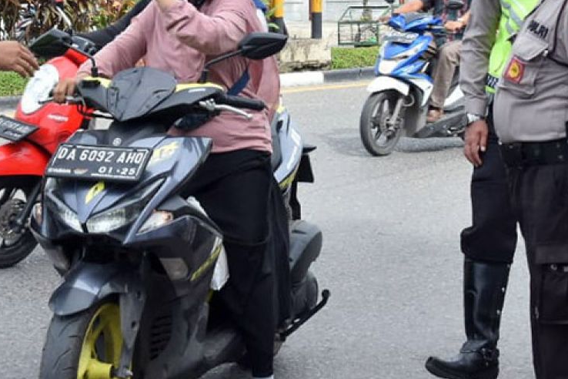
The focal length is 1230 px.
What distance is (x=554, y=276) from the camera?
3280 mm

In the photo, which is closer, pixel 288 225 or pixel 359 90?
pixel 288 225

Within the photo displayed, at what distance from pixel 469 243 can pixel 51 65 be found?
2.51 metres

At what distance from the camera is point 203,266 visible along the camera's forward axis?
3795 mm

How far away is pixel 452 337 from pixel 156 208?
1.98 m

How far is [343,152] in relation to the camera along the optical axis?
9.78 metres

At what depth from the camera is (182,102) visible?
12.2 feet

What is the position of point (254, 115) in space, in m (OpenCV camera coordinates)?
(-0.10, -0.24, 4.04)

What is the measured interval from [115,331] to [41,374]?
30 centimetres

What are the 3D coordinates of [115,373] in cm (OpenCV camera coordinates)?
(-51, 55, 370)

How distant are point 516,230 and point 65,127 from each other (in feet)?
8.48

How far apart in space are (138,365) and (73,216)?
0.55m

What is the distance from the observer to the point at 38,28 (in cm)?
1344

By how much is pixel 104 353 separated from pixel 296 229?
1226mm

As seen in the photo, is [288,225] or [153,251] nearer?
[153,251]

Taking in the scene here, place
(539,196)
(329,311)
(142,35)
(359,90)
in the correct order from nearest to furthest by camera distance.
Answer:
(539,196), (142,35), (329,311), (359,90)

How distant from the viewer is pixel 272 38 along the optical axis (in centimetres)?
373

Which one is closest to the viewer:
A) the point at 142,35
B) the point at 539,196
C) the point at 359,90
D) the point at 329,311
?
the point at 539,196

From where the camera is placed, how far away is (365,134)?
9469 mm

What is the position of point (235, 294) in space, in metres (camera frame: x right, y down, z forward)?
(-0.16, 0.35, 4.12)

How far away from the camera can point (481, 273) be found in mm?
4446

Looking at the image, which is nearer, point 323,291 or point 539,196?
point 539,196

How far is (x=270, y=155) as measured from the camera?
4.14m
